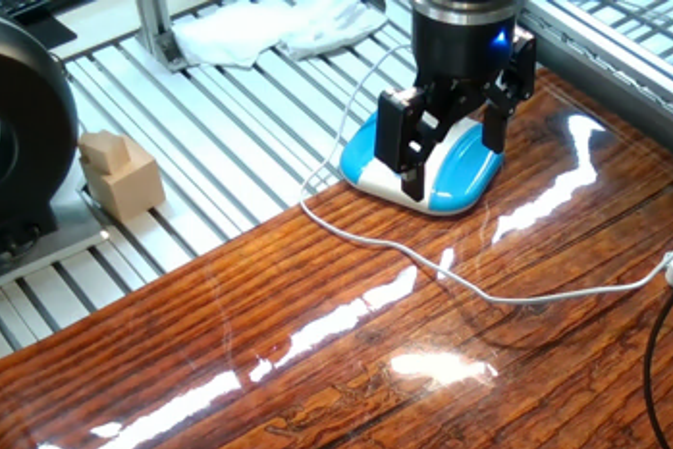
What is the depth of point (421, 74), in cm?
64.5
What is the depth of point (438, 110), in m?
0.666
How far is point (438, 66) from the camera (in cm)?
63.0
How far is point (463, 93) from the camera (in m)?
0.658
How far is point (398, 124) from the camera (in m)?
0.643
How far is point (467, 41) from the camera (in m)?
0.610
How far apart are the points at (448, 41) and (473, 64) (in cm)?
2.5
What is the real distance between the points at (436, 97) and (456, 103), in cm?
1.6
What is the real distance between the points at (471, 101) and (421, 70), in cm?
5.7
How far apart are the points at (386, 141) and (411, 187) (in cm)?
4.8
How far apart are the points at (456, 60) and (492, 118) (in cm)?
12.4
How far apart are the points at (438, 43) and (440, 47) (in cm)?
0.3
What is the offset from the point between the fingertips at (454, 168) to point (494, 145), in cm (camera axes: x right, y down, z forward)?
3.5, -2.2, 1.3
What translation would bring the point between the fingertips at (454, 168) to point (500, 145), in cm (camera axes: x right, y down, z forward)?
3.9, -2.1, 0.7
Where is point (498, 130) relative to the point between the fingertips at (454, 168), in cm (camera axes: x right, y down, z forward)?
3.7, -3.2, -0.2
